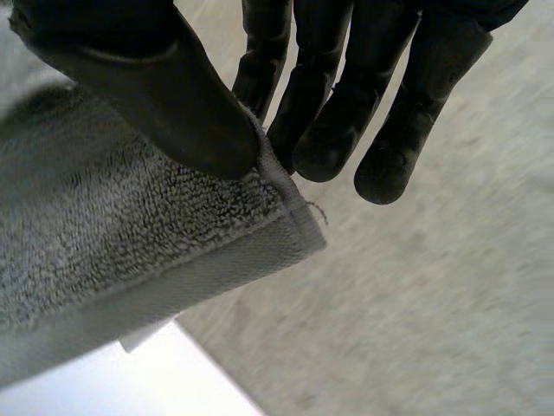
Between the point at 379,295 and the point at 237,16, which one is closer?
the point at 379,295

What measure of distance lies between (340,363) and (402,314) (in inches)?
5.11

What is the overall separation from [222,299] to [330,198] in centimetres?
28.0

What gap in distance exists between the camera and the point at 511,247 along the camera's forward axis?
49.4cm

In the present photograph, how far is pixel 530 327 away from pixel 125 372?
1.926 feet

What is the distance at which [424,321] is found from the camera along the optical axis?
0.522m

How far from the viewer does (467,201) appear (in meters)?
0.524

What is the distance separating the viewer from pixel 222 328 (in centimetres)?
64.5

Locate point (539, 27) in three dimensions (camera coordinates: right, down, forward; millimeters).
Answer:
(408, -273, 519)

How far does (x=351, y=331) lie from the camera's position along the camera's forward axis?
0.560 meters

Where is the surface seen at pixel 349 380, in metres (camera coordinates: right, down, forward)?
(0.122, 0.284, 0.549)

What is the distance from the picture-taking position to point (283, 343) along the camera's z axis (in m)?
0.598

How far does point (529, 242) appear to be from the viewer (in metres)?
0.487

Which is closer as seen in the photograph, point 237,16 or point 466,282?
point 466,282

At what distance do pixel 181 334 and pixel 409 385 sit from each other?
0.409m

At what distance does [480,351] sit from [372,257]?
0.200 metres

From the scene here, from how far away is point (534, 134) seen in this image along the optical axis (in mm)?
503

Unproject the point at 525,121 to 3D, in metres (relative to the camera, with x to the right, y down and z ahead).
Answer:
(0.379, -0.126, 0.509)

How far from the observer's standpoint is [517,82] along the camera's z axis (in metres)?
0.520

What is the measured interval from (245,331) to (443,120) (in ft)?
1.642
